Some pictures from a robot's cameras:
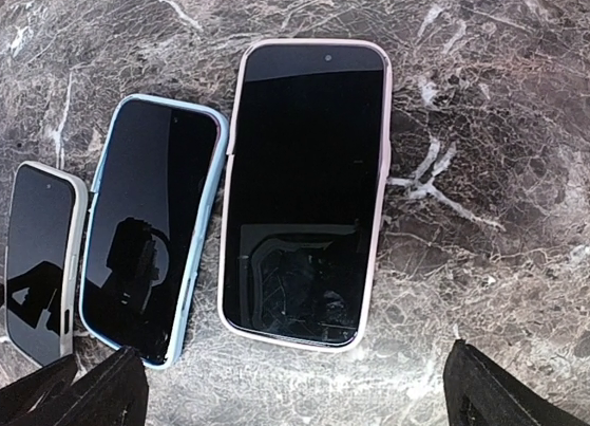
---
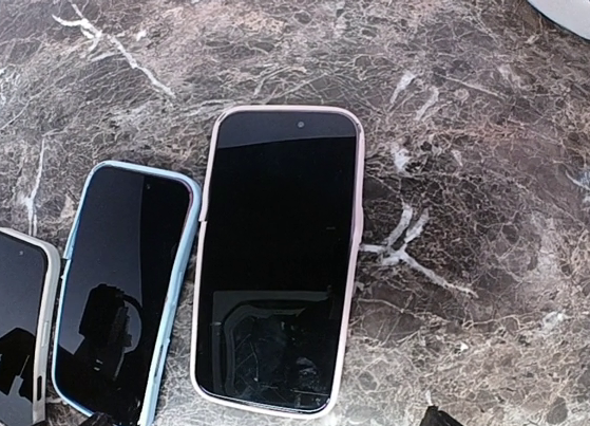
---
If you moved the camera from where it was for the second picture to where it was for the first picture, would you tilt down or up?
down
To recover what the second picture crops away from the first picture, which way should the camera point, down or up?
down
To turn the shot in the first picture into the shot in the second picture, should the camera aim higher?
yes
